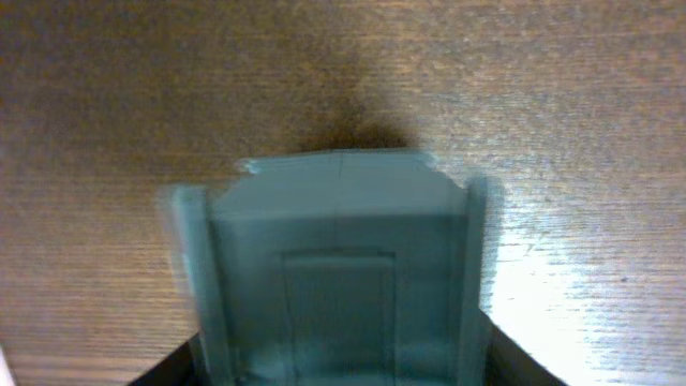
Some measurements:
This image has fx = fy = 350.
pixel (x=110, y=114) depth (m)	0.110
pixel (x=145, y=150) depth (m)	0.113
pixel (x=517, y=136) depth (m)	0.110
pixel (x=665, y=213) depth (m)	0.116
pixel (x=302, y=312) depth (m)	0.063
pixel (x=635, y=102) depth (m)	0.106
